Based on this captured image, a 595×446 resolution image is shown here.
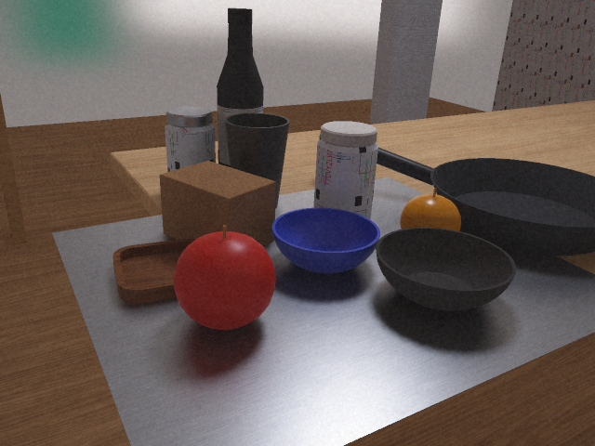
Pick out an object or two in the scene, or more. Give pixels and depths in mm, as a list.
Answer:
- box (217, 203): 516 mm
- bowl (325, 237): 574 mm
- cup (257, 145): 610 mm
- jar (346, 166): 578 mm

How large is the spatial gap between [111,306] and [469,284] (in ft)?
1.075

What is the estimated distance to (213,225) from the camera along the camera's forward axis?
53.0cm

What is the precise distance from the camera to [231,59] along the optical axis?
0.656m

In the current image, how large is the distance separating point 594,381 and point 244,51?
169.9cm

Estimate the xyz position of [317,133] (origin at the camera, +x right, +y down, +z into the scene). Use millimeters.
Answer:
(39, -175, 1034)

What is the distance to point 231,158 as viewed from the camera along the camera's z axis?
2.089 feet

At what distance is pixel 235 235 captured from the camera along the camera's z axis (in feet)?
1.380

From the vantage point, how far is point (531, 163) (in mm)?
749

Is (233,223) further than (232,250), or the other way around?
(233,223)

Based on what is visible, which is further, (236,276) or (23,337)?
(23,337)

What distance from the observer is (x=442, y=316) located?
18.15 inches

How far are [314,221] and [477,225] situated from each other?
0.606ft

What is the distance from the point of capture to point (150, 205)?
27.54 inches

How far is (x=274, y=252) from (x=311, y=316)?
0.123 m

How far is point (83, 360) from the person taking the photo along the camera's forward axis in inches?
69.06

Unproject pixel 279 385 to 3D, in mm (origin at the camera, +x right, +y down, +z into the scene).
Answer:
(-13, 114, 373)
